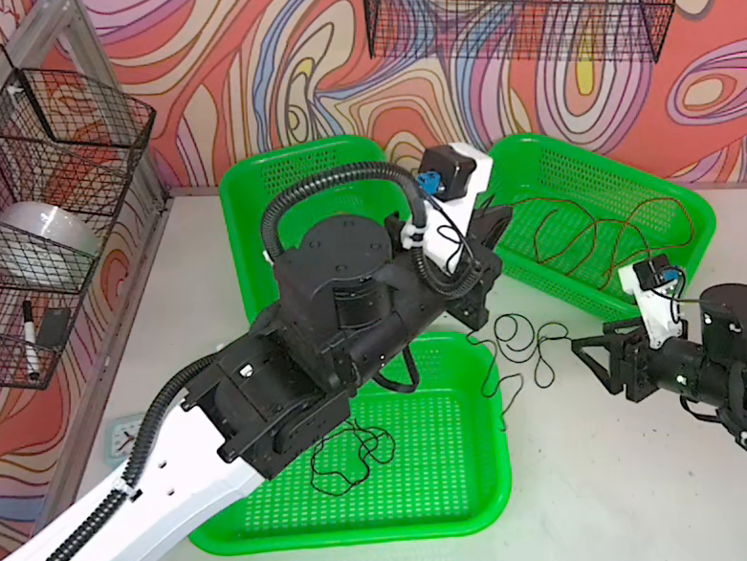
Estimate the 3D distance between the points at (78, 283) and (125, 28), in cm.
46.9
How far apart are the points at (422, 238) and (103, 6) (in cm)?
77.4
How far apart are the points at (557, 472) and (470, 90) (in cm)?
60.7
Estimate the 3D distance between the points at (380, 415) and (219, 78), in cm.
58.3
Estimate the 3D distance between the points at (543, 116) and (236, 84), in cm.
50.2
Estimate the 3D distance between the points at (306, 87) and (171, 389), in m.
0.764
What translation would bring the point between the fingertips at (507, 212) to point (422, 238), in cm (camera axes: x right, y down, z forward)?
-6.7, 2.6, -10.8
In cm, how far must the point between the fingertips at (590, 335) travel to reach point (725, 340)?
20.1
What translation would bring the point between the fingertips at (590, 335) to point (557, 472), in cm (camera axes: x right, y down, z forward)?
-2.9, 18.5, 7.7
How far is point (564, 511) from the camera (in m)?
0.877
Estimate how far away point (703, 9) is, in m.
1.045
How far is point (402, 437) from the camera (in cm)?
93.3
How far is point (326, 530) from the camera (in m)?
0.865
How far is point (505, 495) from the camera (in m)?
0.797
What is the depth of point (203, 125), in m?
1.163
